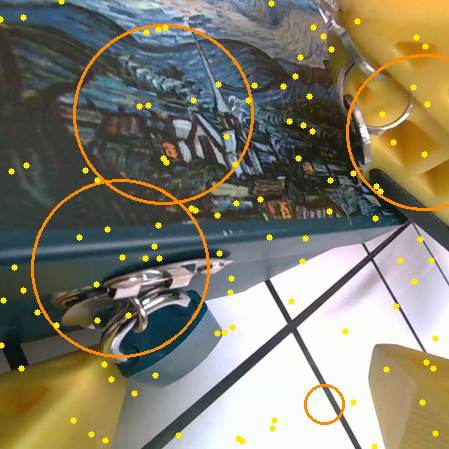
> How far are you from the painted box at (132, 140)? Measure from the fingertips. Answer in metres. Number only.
0.065
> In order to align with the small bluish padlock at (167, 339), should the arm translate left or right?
left
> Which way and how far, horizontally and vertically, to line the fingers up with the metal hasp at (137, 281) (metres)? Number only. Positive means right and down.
-0.018, -0.039
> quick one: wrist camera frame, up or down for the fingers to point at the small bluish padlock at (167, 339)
up
